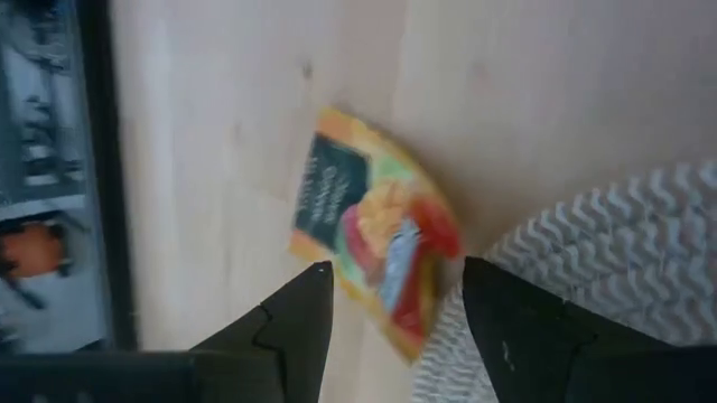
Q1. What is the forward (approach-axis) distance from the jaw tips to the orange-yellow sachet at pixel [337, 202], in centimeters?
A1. 3.0

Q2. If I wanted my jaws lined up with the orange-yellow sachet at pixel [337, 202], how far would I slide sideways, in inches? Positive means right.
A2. -0.7

